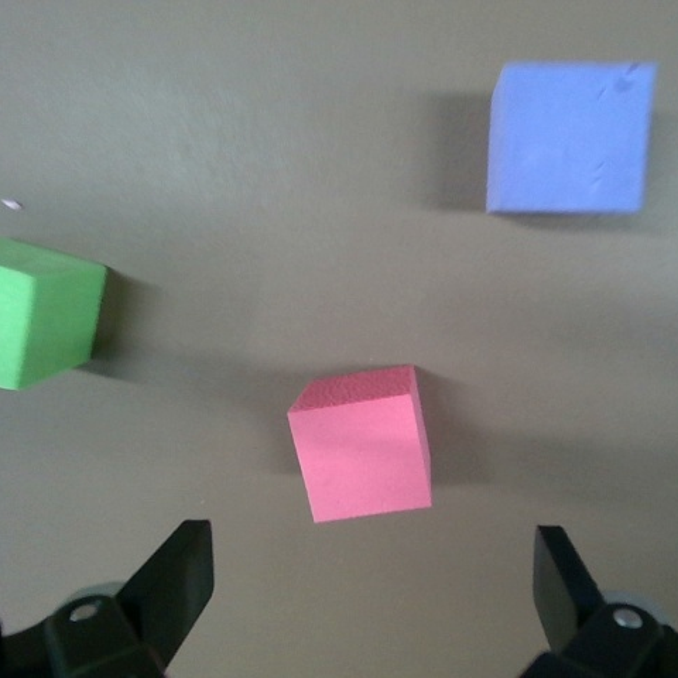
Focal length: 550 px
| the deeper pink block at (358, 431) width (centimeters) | 6.2 |
